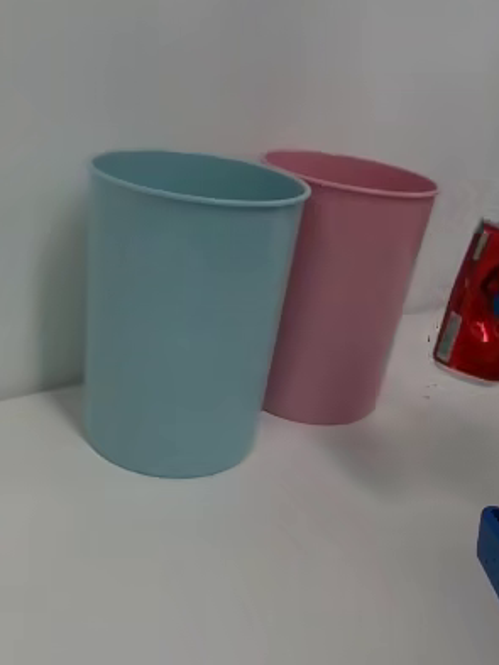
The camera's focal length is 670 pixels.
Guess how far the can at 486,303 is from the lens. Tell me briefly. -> Somewhere near 0.45 m.
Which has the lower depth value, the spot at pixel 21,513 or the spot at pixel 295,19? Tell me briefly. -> The spot at pixel 21,513, by the look of it.
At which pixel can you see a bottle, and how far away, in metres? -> I don't see a bottle.
